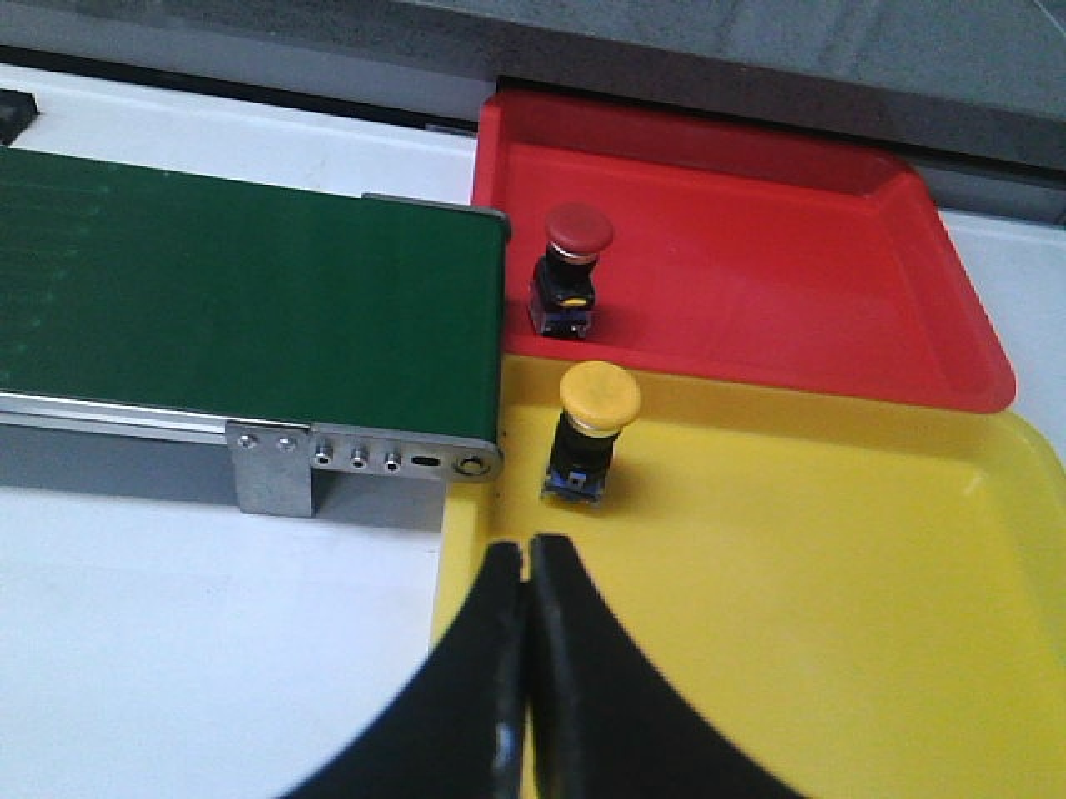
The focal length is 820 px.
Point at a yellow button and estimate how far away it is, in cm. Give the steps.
Location: (597, 390)
Endpoints: (560, 396), (640, 396)
Apparent span = 640 - 560 = 80 px
Physical span ≈ 3.6 cm
Distance = focal length · physical span / apparent span = 820 · 3.6 / 80 = 36.9 cm
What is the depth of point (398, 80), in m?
0.575
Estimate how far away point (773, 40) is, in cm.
57.0
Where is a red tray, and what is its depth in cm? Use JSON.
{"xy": [775, 258], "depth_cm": 56.7}
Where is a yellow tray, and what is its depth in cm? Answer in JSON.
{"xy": [835, 566], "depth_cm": 41.3}
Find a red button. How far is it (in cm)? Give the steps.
Location: (578, 228)
Endpoints: (547, 228), (612, 228)
Apparent span = 612 - 547 = 65 px
Physical span ≈ 3.5 cm
Distance = focal length · physical span / apparent span = 820 · 3.5 / 65 = 44.2 cm
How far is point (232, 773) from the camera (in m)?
0.313
